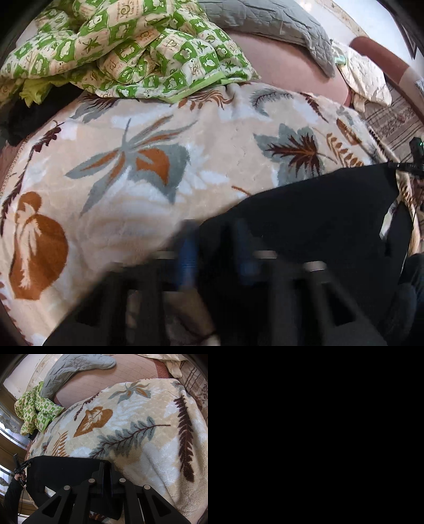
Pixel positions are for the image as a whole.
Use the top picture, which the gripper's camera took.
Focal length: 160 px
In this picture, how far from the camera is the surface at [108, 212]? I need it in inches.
Estimated at 4.6 inches.
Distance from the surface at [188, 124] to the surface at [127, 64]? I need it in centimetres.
They're about 14.4 centimetres apart.
